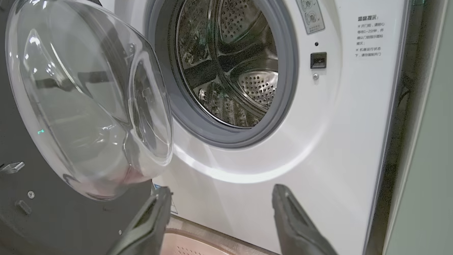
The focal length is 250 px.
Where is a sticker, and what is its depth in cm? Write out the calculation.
Location: (370, 36)
Endpoints: (368, 58), (373, 14)
Size in pixels = √((373 − 368)² + (58 − 14)²) = 44 px
Actual size ≈ 5.0 cm
Depth = focal length × actual size / size in pixels = 250 × 5.0 / 44 = 28.4 cm
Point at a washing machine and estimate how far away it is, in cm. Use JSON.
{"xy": [42, 87], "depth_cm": 23.5}
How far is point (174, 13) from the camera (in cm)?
49.2
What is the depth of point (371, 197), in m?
0.405
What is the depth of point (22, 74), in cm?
22.0
